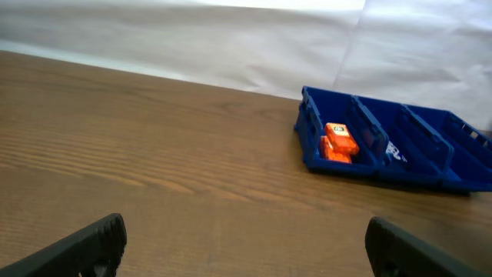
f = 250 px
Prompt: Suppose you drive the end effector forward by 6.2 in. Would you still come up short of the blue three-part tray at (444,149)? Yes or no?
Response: yes

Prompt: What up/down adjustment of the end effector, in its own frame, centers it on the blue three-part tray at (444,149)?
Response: 4.0 in down

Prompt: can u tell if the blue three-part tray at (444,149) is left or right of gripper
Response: right

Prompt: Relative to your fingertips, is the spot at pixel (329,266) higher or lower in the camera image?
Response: lower

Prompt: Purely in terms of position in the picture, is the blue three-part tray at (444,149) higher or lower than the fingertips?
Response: higher

